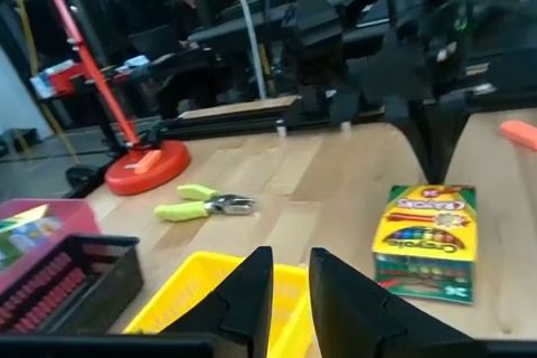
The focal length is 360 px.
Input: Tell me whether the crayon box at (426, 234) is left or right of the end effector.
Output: Right
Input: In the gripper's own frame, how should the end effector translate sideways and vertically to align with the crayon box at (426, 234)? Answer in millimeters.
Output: 114mm right, 58mm down
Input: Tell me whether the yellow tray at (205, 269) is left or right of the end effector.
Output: Left
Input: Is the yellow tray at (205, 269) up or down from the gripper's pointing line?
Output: Down
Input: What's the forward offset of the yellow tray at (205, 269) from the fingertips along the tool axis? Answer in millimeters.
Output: About 167mm
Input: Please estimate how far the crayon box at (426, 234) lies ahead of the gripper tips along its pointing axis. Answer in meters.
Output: About 0.142m
